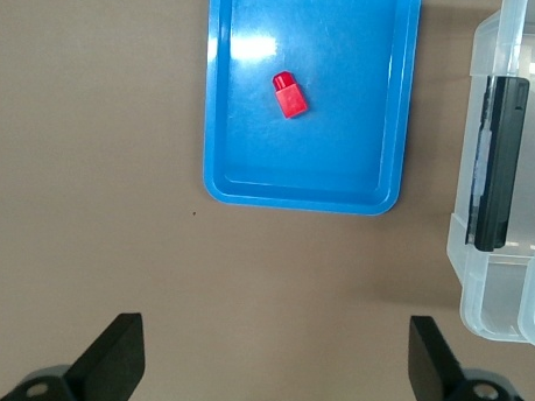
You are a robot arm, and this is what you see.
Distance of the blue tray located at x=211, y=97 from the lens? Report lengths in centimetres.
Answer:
59.5 cm
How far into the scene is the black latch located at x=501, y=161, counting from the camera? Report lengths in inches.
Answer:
17.6 in
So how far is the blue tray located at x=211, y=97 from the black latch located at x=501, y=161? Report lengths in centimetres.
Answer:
36.2 cm
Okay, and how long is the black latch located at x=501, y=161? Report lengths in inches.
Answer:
7.0 in
